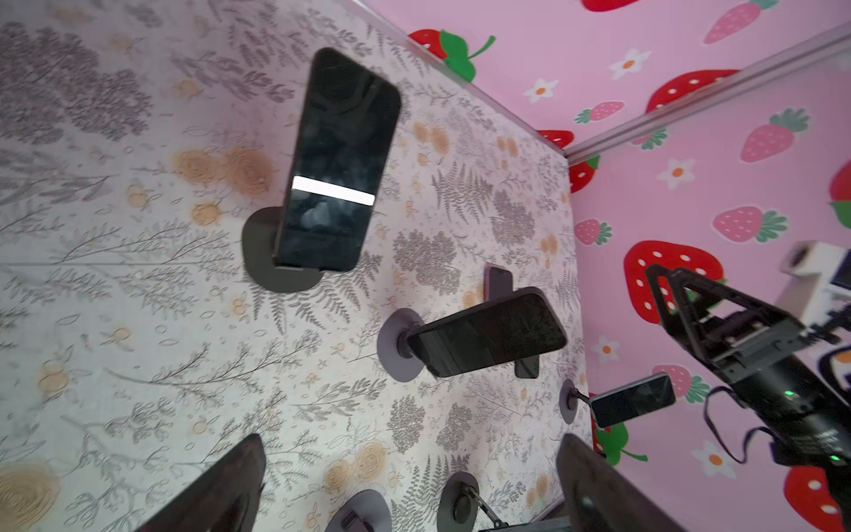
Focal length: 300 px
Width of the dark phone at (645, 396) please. Just about 5.8 cm.
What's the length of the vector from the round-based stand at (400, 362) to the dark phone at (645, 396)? Somewhere around 47.9 cm.
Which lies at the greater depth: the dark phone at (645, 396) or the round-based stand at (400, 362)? The dark phone sits farther back.
